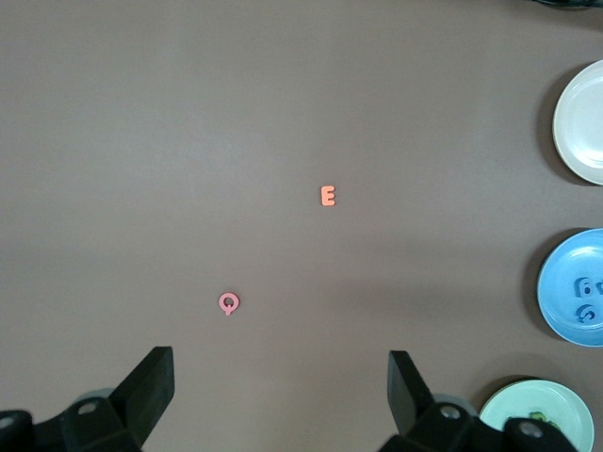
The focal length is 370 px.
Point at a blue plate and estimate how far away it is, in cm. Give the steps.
Location: (570, 282)
Edges: (570, 238), (570, 341)
Span in pixels = 341 - 238 = 103 px
Actual span: about 17.3 cm
Distance from the camera = focal length * actual span / span in pixels = 370 * 17.3 / 103 = 62.1 cm
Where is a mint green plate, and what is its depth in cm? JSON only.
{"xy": [545, 400], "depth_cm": 63.1}
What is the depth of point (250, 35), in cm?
58.7
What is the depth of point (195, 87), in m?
0.595
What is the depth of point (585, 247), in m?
0.604
